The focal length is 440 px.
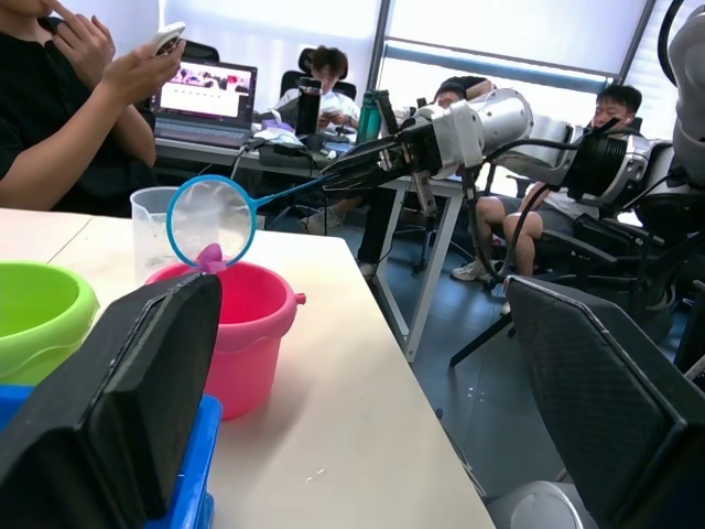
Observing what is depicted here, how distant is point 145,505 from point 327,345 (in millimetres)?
399

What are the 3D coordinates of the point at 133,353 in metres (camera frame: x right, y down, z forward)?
(-0.030, 0.013, 0.060)

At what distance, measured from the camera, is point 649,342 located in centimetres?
6.6

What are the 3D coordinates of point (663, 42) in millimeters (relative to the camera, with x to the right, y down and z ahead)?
(255, -179, 348)

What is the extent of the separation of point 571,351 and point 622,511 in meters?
0.024

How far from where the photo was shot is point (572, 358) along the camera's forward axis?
72 mm

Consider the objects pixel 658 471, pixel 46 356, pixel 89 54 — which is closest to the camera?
pixel 658 471

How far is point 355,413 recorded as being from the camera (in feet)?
1.224

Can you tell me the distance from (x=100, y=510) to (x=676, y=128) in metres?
0.410

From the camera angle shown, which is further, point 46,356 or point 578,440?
point 46,356

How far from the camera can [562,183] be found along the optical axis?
0.422 meters

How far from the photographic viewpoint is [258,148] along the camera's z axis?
123.3 cm

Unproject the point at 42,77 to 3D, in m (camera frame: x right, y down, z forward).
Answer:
(-0.596, -0.359, 0.835)

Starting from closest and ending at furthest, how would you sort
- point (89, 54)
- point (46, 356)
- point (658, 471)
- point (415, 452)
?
point (658, 471)
point (46, 356)
point (415, 452)
point (89, 54)

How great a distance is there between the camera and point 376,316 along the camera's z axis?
20.86 inches

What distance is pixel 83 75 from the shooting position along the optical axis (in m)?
0.819

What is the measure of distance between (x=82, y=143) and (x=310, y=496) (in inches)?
30.83

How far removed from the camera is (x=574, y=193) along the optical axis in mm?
426

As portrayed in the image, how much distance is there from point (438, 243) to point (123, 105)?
105.3 centimetres

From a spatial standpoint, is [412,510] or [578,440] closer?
[578,440]

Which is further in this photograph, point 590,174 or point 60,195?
point 60,195

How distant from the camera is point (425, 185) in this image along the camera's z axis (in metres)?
0.403

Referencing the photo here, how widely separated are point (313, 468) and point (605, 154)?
1.207ft
